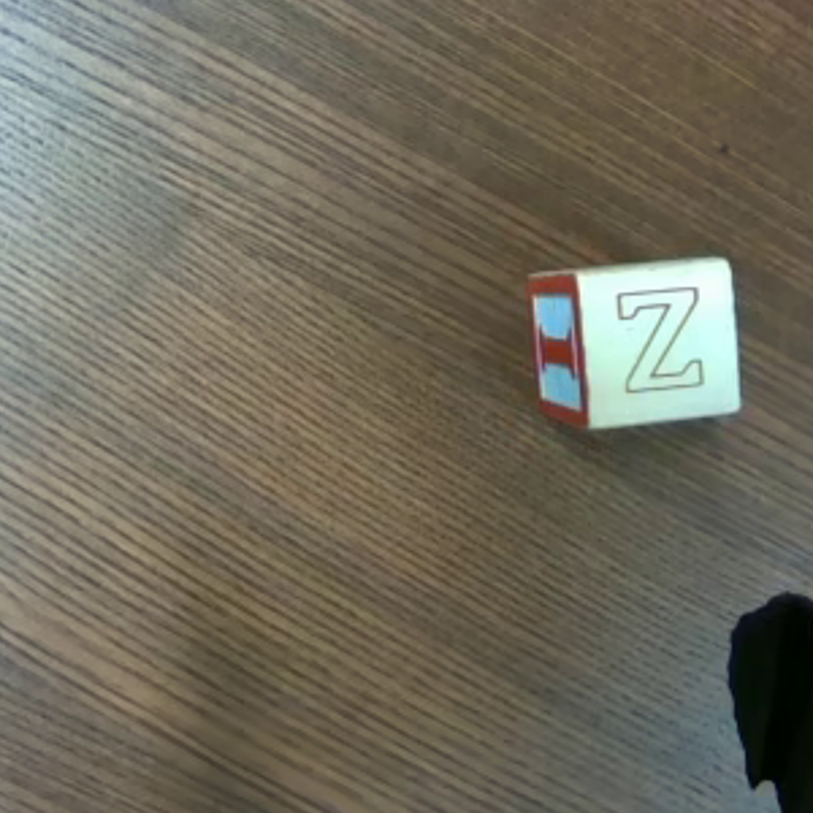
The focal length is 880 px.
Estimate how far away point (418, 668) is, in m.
0.193
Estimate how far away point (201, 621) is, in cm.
18.9
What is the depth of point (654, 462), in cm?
19.7
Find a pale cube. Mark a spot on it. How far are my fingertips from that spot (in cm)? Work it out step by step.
Where the fingertips would meet: pixel (326, 644), depth ≈ 9.5 cm
Pale cube: pixel (635, 321), depth ≈ 16.3 cm
Ahead = object depth − fingertip depth = 16.3 − 9.5 = 6.8 cm
Right of the fingertips ≈ 5.7 cm
Down from the fingertips ≈ -3.6 cm
Straight-line distance = √(ahead² + right² + down²) = √(6.8² + 5.7² + (-3.6)²) = 9.6 cm
